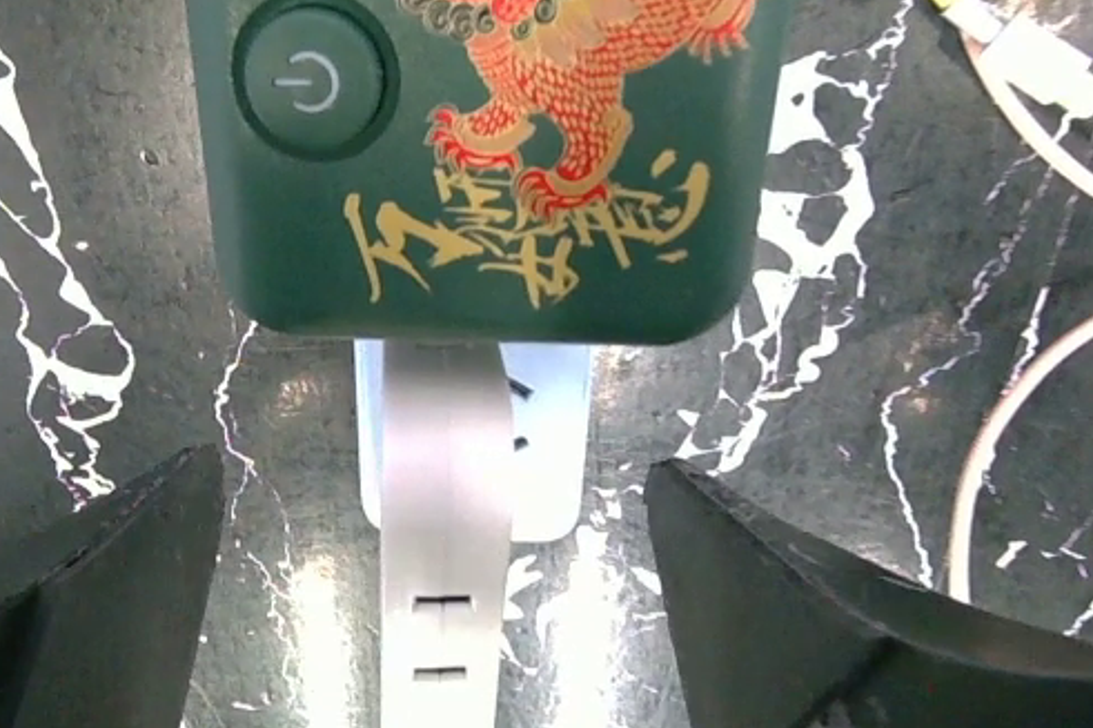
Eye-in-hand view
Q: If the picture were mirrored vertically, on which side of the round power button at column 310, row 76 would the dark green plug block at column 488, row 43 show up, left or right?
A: right
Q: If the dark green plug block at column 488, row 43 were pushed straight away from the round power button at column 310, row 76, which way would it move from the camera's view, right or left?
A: right
